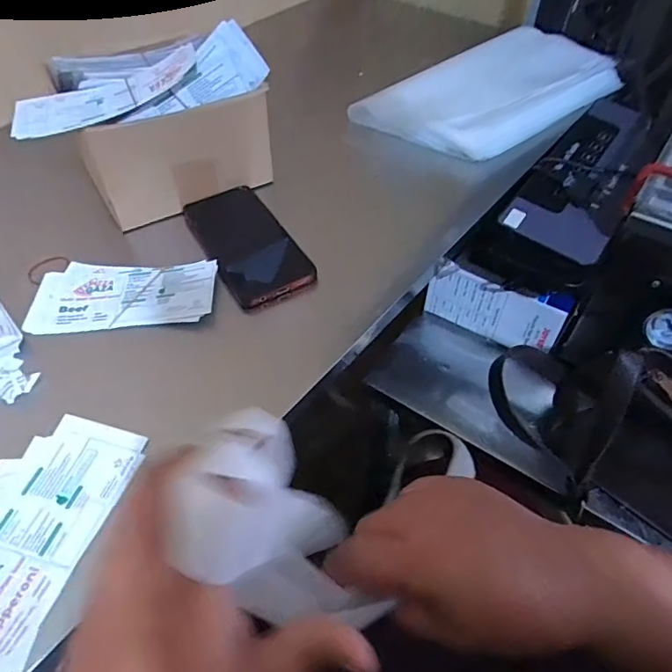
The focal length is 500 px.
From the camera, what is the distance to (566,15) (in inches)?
38.80

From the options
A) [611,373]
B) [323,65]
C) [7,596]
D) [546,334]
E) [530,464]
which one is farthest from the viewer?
[323,65]

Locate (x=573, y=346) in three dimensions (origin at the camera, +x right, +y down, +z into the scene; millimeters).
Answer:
(302, 13, 640)

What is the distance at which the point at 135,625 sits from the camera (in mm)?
196

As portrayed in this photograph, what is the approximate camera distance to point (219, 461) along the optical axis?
0.706 ft

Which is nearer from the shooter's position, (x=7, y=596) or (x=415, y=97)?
(x=7, y=596)

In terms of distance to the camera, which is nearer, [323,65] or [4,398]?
[4,398]

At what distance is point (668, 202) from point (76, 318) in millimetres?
545

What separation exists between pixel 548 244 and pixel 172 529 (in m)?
0.445

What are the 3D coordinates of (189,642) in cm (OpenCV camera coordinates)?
(-5.5, 11.6, 19.1)

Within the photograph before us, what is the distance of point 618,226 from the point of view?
19.76 inches

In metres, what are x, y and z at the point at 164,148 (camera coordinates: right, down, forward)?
(-0.168, -0.183, 0.492)

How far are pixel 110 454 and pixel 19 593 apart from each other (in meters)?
0.094

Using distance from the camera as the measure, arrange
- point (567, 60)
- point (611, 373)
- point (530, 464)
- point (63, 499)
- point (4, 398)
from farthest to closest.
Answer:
1. point (567, 60)
2. point (530, 464)
3. point (611, 373)
4. point (4, 398)
5. point (63, 499)

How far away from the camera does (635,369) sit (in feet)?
1.562

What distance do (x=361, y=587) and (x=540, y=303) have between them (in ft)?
1.494

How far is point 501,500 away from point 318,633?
115mm

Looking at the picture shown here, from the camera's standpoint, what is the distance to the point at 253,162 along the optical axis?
1.787 feet

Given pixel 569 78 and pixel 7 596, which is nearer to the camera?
pixel 7 596

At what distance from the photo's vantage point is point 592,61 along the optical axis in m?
0.704

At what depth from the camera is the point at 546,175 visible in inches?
22.19

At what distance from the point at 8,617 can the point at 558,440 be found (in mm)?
508

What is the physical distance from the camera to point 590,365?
53.2 cm
